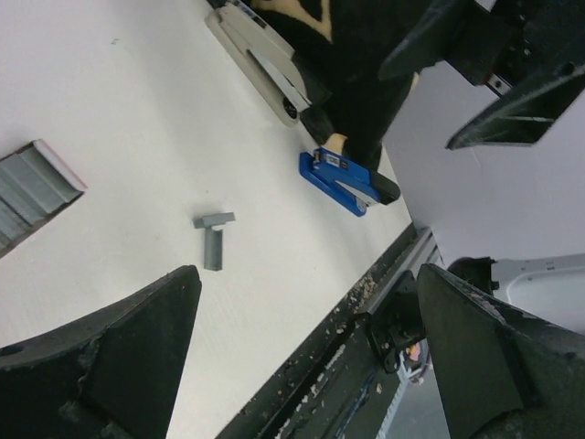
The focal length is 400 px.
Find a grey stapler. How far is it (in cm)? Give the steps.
Location: (288, 86)
Edge pixels: (245, 74), (286, 41)
Apparent size = sqrt((286 - 245)^2 + (74 - 41)^2) = 53 px
True size ≈ 5.8 cm
Depth = focal length * true size / apparent size = 400 * 5.8 / 53 = 43.8 cm
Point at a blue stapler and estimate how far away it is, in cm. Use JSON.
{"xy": [353, 185], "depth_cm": 50.8}
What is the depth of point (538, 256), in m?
0.773
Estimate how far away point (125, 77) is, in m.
0.308
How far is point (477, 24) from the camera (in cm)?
30.2
